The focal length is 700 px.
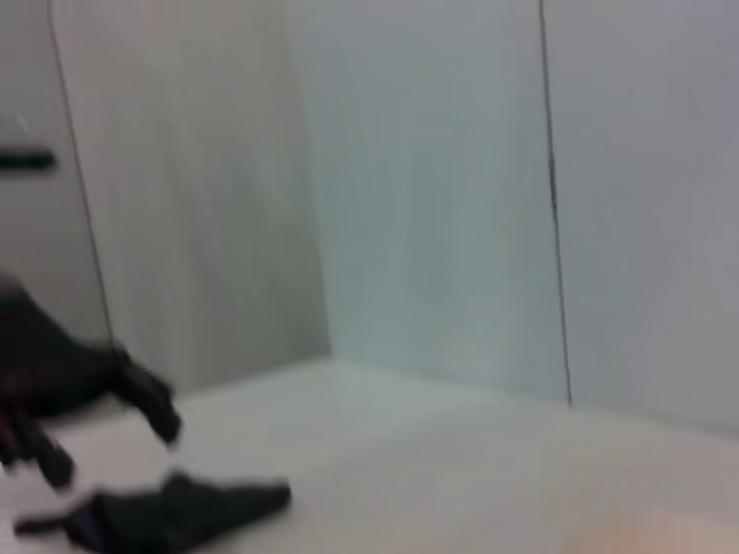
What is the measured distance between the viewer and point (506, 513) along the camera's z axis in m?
0.467

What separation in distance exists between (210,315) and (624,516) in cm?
118.8

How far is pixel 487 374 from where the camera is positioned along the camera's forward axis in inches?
28.76

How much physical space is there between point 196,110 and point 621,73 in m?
1.012

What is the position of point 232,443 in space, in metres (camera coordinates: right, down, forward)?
(-0.136, 0.156, 0.662)

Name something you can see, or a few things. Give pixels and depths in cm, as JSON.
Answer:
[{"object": "dark rag", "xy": [173, 513], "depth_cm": 46.8}]

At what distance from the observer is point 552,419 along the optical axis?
2.057 ft

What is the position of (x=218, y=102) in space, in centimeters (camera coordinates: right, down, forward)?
(-29.8, -33.4, 132.4)

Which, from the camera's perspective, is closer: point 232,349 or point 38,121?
point 232,349

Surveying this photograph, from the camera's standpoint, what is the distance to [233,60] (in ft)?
4.124

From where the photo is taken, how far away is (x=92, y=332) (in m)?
1.977

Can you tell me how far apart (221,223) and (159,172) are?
27.7 cm

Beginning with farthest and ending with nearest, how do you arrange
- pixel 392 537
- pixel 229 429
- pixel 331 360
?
pixel 331 360 > pixel 229 429 > pixel 392 537

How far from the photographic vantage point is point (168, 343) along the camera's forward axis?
1.717 m

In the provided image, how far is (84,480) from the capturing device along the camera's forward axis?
2.014ft

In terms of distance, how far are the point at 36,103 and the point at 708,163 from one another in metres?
1.816

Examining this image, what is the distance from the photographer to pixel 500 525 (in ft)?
1.478

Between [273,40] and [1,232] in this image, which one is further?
[1,232]
